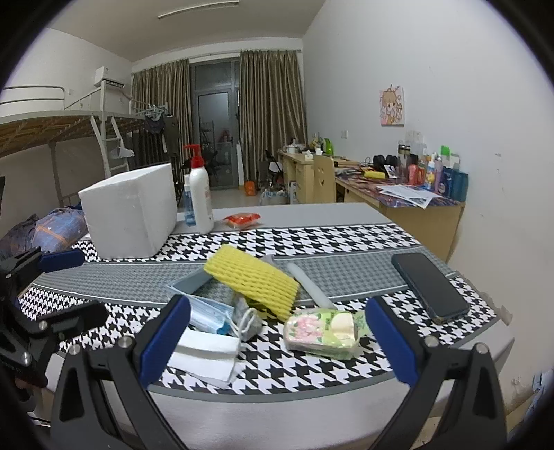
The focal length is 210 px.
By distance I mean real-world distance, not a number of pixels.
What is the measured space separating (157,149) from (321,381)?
4.267m

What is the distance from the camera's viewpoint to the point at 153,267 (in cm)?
33.9

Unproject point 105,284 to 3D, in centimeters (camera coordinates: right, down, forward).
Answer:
(-31.3, 8.7, 28.5)

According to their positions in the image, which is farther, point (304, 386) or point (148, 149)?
point (148, 149)

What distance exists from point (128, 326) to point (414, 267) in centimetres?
43.6

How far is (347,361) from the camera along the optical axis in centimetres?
18.0

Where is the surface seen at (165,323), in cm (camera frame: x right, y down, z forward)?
(-5.0, 3.9, 8.0)

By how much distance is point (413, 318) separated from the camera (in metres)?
0.218

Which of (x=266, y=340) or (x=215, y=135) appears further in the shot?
(x=215, y=135)

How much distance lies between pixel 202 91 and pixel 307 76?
1.963 m

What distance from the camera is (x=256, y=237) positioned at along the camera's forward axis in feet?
1.439

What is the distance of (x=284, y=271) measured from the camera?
33.1cm

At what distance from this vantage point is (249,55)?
9.201 feet

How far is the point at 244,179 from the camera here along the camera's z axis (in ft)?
12.503

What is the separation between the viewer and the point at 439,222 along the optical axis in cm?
76.8

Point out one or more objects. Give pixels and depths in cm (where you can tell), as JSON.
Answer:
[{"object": "dark phone", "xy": [429, 286], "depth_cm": 25.1}, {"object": "white foam box", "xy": [128, 214], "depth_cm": 32.3}, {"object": "houndstooth mat", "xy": [312, 238], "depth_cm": 43.3}, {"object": "pump bottle", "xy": [201, 193], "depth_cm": 42.3}, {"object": "floral tissue pack", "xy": [322, 332], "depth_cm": 19.4}, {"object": "yellow foam net", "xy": [253, 280]}]

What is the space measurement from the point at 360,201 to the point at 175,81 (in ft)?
13.137
